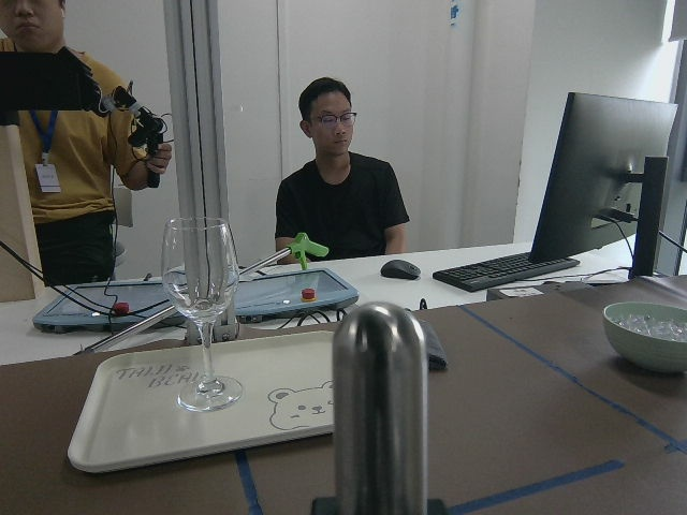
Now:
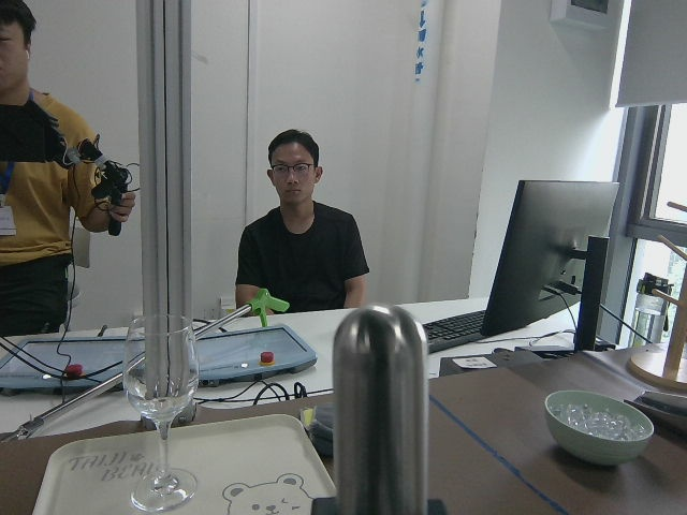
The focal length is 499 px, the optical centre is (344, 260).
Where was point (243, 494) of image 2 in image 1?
[288, 397]
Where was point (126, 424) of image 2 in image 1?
[170, 342]
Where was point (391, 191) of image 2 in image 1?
[429, 145]
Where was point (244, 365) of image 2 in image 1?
[286, 301]
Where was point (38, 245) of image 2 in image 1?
[81, 201]
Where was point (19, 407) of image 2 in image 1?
[71, 341]
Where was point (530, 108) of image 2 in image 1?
[576, 45]
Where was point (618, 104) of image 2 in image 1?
[672, 37]
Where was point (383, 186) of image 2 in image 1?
[421, 140]
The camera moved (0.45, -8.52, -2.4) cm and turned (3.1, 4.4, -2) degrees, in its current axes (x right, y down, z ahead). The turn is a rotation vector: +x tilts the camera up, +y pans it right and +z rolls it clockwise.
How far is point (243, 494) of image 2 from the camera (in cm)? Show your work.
Same point in image 1: (288, 397)
Lens distortion: small
With the camera's turn undone = (288, 397) rotated by (-3.1, -4.4, 2) degrees = (242, 426)
Disparity in y = 426 - 494 = -68 px
Pixels from centre = 426 - 260 = 166 px
Depth = (focal length * move down - pixels from centre * move ahead) / disparity = (499 * (-8.52) - 166 * (-2.4)) / (-68) = (-4251.48 - (-398.4)) / (-68) = -3853.08 / (-68) = 56.7 cm
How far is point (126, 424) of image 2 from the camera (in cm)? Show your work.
Same point in image 1: (170, 342)
Lens distortion: small
With the camera's turn undone = (170, 342) rotated by (-3.1, -4.4, 2) degrees = (120, 366)
Disparity in y = 366 - 424 = -58 px
Pixels from centre = 366 - 260 = 106 px
Depth = (focal length * move down - pixels from centre * move ahead) / disparity = (499 * (-8.52) - 106 * (-2.4)) / (-58) = (-4251.48 - (-254.4)) / (-58) = -3997.08 / (-58) = 68.9 cm
